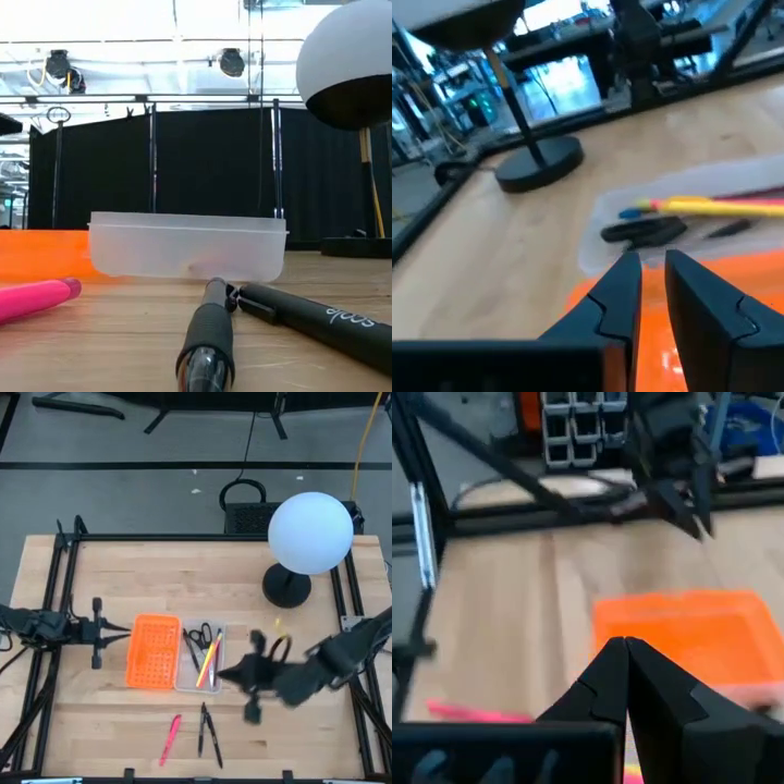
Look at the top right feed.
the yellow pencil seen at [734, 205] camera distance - 31.1 cm
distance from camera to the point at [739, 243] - 28.8 cm
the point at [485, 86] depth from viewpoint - 455.0 cm
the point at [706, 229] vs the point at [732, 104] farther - the point at [732, 104]
